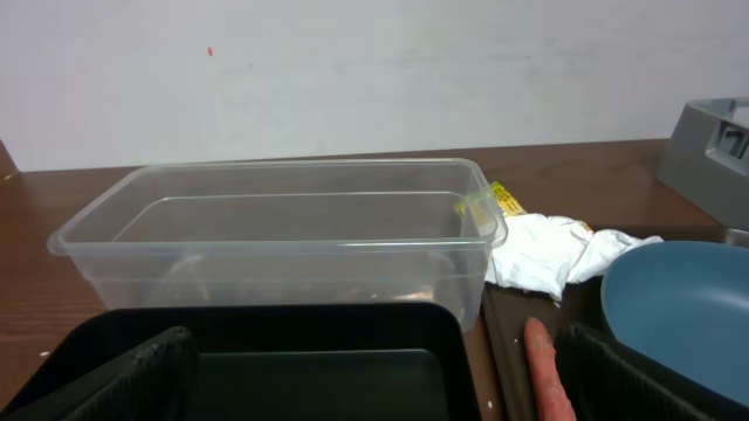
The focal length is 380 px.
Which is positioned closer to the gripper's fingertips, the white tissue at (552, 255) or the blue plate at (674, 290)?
The white tissue
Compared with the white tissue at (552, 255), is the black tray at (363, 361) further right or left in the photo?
Left
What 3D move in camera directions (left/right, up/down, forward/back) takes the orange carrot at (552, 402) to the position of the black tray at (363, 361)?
Left: 4.5 inches, up: 0.2 inches and forward: 2.1 inches
